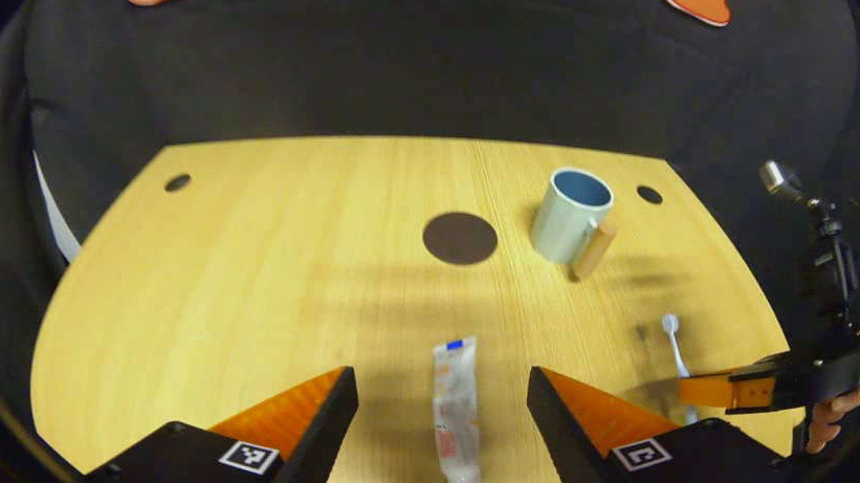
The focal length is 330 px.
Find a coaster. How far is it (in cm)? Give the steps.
Pixel: (460, 238)
Endpoints: (423, 238), (498, 238)
Span in the image = 498 - 423 = 75 px
Actual span ~ 8.6 cm
Depth = focal length * actual span / span in the image = 330 * 8.6 / 75 = 37.8 cm
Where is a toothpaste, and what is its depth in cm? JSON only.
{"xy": [457, 411], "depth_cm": 22.5}
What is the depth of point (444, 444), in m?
0.201
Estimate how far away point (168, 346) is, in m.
0.237
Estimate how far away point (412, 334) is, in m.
0.291
